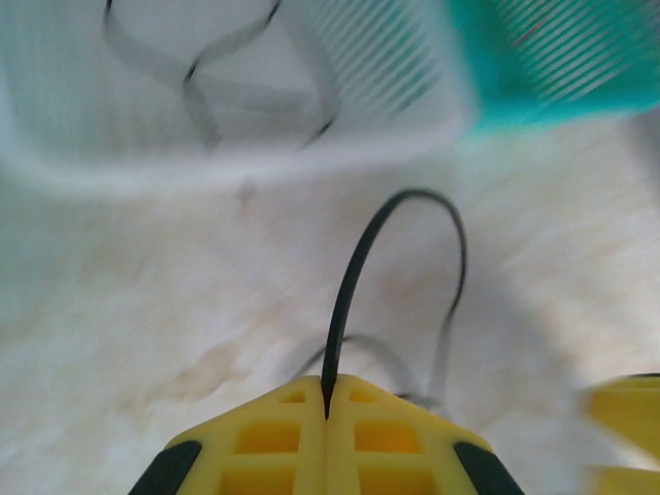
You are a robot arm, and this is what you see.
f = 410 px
**Question:** What's the z-distance of pixel (188,421) from the camera?
(1) 24.8 cm (2) 35.8 cm
**Answer:** 1

**Question:** I'd like to know the distance between pixel (123,186) and pixel (569,283).
(1) 41.5 cm (2) 87.2 cm (3) 182.9 cm
**Answer:** 1

**Question:** If I'm looking through this camera, how far away is pixel (216,97)?
(1) 30.7 cm (2) 18.5 cm
**Answer:** 1

**Question:** Which of the two, pixel (123,186) or pixel (551,432), is further from the camera?
(1) pixel (123,186) (2) pixel (551,432)
**Answer:** 2

**Question:** In this picture, how far from the camera is pixel (569,283)?
(1) 40.8 cm (2) 9.5 cm (3) 19.7 cm (4) 4.6 cm
**Answer:** 1

**Question:** Pixel (173,186) — depth?
(1) 11.2 cm (2) 17.8 cm (3) 28.4 cm
**Answer:** 3

**Question:** In this photo, does pixel (347,72) lie less than 10 cm from the point the shot was taken from?
(1) Yes (2) No
**Answer:** 2

**Question:** Give an estimate of the distance between pixel (347,72) and pixel (188,421).
(1) 45.4 cm (2) 116.3 cm (3) 28.4 cm (4) 72.7 cm
**Answer:** 3

